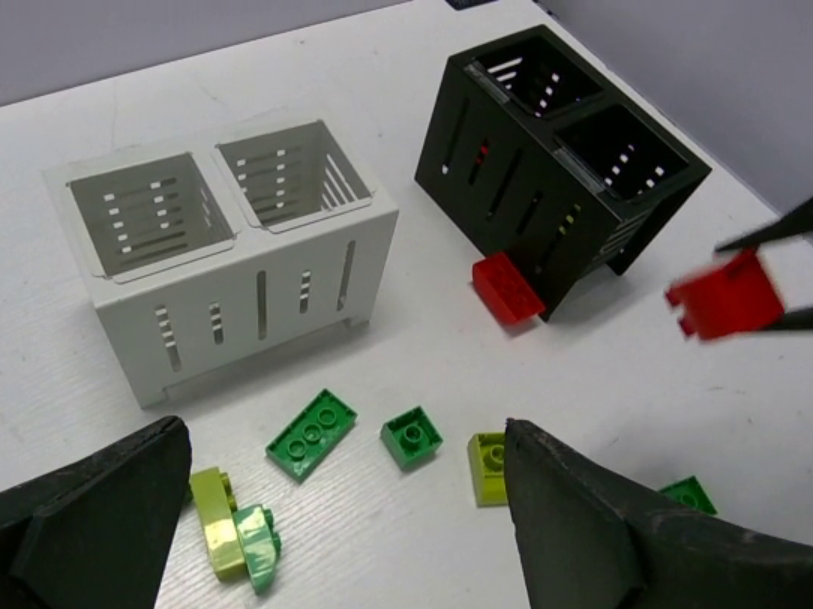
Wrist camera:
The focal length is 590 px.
- What forward advance puts the fingertips level with the yellow-green lego at (485,449)?
- 14.4cm.
- The red lego at (728,299) is how far from the camera?
- Estimated at 26.9cm.
- The yellow-green lego at (485,449) sideways from the fingers: how far?
- Just about 9.2cm right.
- Check whether the red lego at (728,299) lies right of the TCP.
- Yep.
- How far sideways must you move the gripper to be aligned with the black box at (548,165)?
- That's 13.5cm right.
